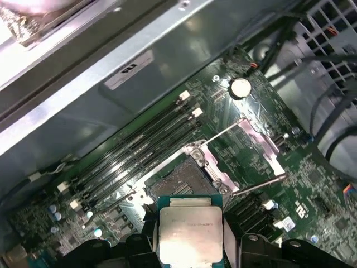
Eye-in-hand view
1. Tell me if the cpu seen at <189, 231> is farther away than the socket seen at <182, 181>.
No.
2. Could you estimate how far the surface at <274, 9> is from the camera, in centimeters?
Around 20 centimeters.
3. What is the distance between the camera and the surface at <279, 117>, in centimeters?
Around 24 centimeters.
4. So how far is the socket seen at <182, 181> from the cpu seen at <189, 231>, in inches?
Around 3 inches.
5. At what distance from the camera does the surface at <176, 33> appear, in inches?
Around 4 inches.
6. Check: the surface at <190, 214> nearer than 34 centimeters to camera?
Yes.
